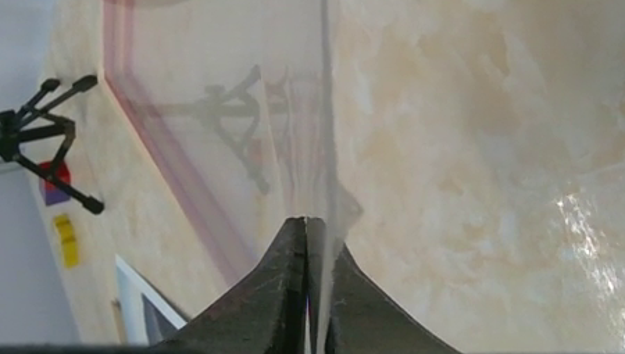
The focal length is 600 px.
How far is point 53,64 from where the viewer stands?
71.1 centimetres

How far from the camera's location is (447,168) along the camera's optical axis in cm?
22.1

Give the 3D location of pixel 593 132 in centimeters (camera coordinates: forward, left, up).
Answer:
(16.9, -8.1, 1.3)

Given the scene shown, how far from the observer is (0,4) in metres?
0.666

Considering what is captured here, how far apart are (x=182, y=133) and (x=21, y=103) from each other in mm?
615

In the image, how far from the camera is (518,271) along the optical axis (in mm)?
207

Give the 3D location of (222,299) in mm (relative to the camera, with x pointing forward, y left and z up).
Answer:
(93, 14, -18)

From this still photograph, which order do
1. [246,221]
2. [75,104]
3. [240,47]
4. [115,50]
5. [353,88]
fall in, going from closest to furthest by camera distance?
[353,88], [240,47], [246,221], [115,50], [75,104]

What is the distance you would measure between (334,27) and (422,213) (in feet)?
0.287

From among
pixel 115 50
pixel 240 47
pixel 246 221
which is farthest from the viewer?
pixel 115 50

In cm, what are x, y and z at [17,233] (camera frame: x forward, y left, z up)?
(111.0, 53.7, -10.2)

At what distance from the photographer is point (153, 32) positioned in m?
0.425

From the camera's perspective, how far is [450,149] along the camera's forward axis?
0.218 metres

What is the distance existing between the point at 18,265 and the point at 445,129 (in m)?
1.066

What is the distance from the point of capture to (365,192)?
0.877 feet

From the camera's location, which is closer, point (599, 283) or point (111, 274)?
point (599, 283)

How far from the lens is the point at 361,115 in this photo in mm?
255

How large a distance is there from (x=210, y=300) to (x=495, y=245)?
0.301 metres

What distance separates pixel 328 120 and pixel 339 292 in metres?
0.193

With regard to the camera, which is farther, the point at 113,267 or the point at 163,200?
the point at 113,267

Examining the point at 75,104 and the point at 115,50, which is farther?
the point at 75,104

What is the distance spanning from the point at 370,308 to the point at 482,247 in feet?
0.460

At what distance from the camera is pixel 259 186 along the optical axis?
1.158 ft
